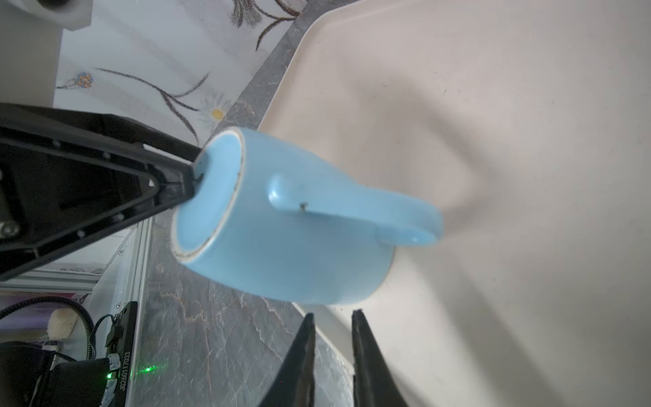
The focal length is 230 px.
Of point (196, 53) and point (506, 198), the more remote from the camera is point (196, 53).
Looking through the camera, point (419, 272) is about 13 cm away.
Of point (566, 249) and point (330, 356), the one with the larger depth is point (330, 356).
Straight-line distance, point (196, 53) to point (506, 198): 47 cm.
Out of point (398, 111) and point (490, 254), the one further from the camera is point (398, 111).
Point (419, 272) lies at a distance from point (330, 356) of about 8 cm.
